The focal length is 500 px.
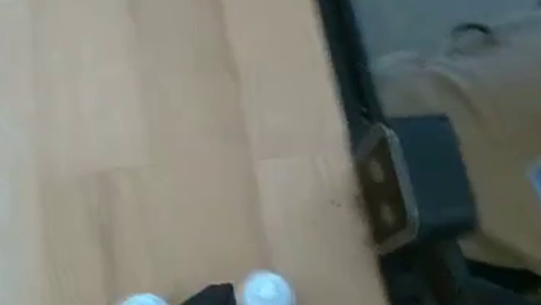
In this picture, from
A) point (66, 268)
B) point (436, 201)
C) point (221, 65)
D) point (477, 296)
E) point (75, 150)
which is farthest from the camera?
point (221, 65)

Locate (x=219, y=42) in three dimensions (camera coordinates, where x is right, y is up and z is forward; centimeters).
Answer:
(-2.4, 5.3, 24.9)

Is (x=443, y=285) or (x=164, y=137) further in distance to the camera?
(x=164, y=137)

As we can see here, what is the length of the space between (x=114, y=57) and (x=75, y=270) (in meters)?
0.101

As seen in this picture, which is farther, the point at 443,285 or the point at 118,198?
the point at 118,198

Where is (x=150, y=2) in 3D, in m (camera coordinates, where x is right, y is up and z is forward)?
(-0.058, 0.073, 0.256)

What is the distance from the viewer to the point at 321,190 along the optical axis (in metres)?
0.221

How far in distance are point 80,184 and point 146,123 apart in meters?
0.039

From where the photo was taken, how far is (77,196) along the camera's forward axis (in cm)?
21.6

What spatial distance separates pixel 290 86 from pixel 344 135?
0.115 feet

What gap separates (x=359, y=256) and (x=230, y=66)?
10.8 centimetres

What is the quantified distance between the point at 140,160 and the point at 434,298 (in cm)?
13.7

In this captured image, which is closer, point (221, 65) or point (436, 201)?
point (436, 201)

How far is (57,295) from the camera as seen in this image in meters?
0.199

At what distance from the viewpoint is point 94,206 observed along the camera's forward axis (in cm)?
21.4

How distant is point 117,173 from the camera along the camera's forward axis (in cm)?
22.0

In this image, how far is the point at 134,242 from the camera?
0.685ft

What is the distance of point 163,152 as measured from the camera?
0.739 feet

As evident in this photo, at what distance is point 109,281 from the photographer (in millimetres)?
202

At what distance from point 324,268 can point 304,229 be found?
1.9cm

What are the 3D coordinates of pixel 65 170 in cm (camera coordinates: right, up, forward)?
(-8.9, -0.9, 22.0)

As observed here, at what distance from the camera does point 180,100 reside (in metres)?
0.236

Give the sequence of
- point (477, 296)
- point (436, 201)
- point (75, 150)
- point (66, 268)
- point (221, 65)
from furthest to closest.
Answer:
point (221, 65)
point (75, 150)
point (66, 268)
point (436, 201)
point (477, 296)
